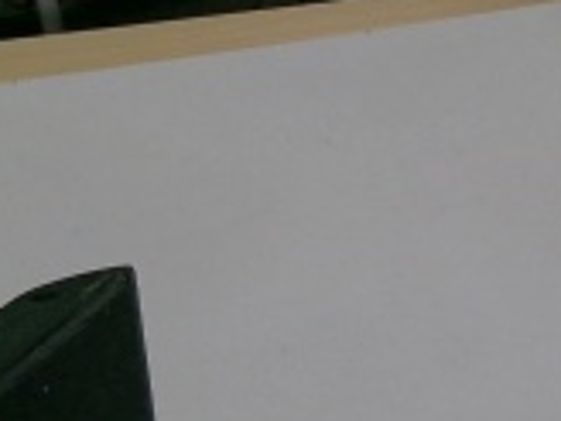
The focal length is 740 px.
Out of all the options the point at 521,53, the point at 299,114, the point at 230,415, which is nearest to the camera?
the point at 230,415

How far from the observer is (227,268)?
0.29m

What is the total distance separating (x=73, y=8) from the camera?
204.0cm

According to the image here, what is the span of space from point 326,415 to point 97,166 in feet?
0.57

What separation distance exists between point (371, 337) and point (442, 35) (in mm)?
273

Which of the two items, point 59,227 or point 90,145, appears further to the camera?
point 90,145

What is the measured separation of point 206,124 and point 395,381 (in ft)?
0.61

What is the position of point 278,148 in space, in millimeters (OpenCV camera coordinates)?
(1, -29, 365)

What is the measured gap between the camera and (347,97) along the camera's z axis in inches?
16.03

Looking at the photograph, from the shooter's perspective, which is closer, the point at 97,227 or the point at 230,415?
the point at 230,415

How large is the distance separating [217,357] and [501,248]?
0.12 metres

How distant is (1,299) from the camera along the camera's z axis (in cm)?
28.3

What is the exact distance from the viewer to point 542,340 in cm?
25.5

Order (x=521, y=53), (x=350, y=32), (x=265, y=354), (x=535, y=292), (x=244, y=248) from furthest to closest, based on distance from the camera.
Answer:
1. (x=350, y=32)
2. (x=521, y=53)
3. (x=244, y=248)
4. (x=535, y=292)
5. (x=265, y=354)

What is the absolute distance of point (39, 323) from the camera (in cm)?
8.2

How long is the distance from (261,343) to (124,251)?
7.4cm

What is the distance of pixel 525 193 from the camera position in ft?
1.09

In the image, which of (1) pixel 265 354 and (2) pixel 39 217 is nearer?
(1) pixel 265 354

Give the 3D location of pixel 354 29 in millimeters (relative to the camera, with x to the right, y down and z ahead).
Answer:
(52, -124, 522)

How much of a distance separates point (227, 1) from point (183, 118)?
176.2 centimetres

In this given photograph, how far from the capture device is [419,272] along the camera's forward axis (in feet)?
0.95

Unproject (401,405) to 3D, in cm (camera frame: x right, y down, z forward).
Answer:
(3.9, 6.3, 23.4)

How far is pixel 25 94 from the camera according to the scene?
0.41 m
